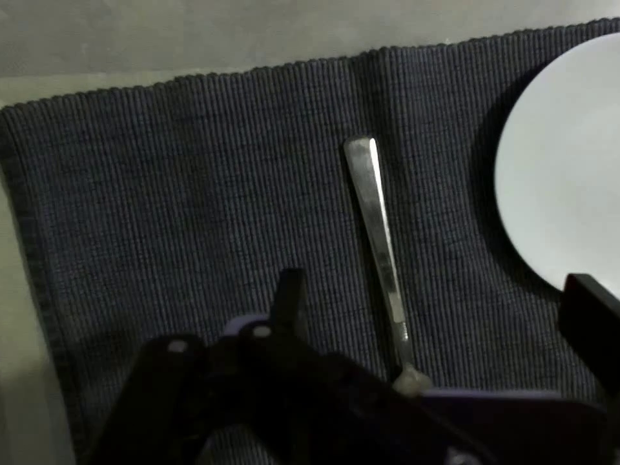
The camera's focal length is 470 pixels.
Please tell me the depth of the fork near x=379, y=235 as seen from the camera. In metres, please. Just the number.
0.247
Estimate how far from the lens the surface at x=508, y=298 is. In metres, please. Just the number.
0.247
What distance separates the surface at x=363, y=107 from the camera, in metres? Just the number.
0.246
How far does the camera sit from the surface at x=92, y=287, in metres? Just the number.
0.264
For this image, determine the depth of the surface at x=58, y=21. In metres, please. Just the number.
0.253
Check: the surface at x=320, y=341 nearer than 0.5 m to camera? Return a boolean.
true
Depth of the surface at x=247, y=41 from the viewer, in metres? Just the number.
0.250
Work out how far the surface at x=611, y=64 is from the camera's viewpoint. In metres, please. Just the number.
0.229
